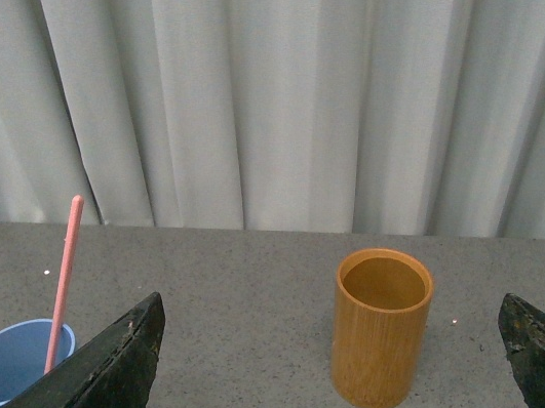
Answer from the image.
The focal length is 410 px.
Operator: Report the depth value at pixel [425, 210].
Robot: 616 millimetres
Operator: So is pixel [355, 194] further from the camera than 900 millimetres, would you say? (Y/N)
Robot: N
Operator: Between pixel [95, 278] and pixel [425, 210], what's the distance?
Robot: 482 millimetres
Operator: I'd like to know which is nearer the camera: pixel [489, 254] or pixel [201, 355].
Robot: Pixel [201, 355]
